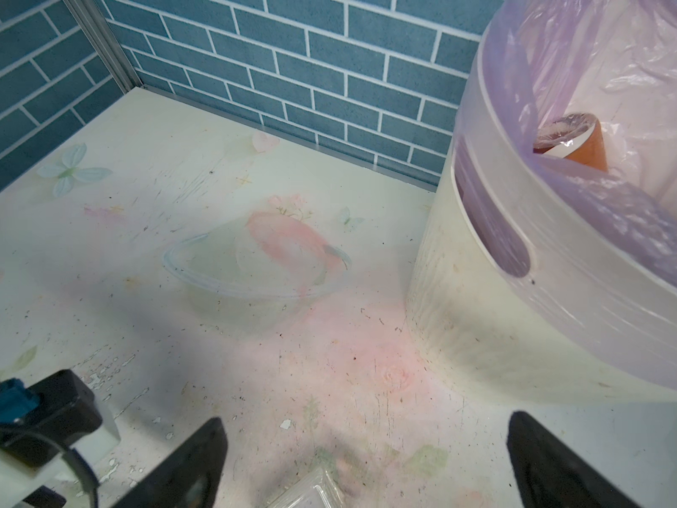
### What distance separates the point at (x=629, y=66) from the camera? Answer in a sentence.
The point at (x=629, y=66) sits about 22.6cm away.

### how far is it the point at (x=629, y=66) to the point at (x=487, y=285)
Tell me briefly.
Just about 23.2cm.

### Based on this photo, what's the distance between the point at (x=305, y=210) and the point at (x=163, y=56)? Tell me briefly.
Somewhere around 41.1cm.

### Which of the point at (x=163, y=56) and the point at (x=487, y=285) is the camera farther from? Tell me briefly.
Looks like the point at (x=163, y=56).

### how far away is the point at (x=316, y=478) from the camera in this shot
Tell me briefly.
31.3cm from the camera.

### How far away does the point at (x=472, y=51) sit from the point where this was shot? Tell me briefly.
Estimated at 36.1cm.

